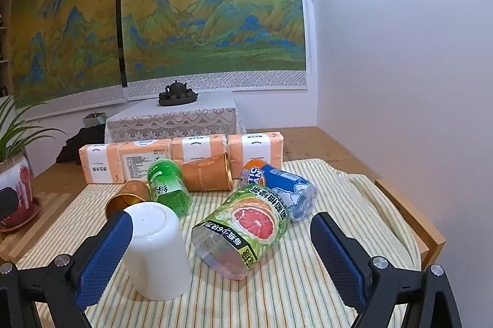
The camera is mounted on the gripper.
the green bottle at (x=164, y=176) grasp width (mm) = 56
the green bottle at (x=164, y=176) compared to the striped cloth at (x=282, y=318), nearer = striped cloth
